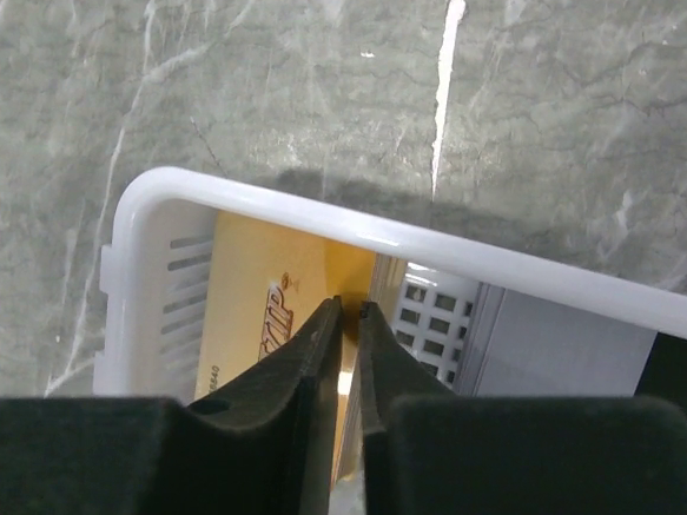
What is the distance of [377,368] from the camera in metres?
0.09

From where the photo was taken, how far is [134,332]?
0.16 meters

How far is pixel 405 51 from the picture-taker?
5.89 inches

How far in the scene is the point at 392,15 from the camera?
149mm

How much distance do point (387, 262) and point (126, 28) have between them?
129 mm

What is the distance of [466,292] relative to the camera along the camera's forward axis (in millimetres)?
154

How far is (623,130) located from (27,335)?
0.25 metres

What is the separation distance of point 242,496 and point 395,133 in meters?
0.13

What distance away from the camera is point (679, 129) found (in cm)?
12.6

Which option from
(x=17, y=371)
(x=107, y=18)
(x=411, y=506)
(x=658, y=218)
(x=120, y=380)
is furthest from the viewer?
(x=17, y=371)

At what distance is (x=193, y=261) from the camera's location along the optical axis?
0.538 ft

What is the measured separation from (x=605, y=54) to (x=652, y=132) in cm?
2.4

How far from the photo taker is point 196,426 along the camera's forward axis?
0.04 m

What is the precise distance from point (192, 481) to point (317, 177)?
13.8cm

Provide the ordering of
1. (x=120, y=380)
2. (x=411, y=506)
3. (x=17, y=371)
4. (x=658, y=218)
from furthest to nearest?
1. (x=17, y=371)
2. (x=120, y=380)
3. (x=658, y=218)
4. (x=411, y=506)

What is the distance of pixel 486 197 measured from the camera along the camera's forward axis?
0.487 feet

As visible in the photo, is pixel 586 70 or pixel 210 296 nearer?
pixel 586 70

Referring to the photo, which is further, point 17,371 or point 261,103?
point 17,371

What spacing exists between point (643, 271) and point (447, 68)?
0.08 m

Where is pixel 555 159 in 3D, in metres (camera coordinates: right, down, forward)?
(0.059, -0.027, 0.139)

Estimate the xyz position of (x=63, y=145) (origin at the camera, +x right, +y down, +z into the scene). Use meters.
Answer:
(-0.112, -0.045, 0.208)

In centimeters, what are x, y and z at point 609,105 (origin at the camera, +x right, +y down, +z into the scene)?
(7.1, -4.0, 13.1)

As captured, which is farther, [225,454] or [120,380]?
[120,380]
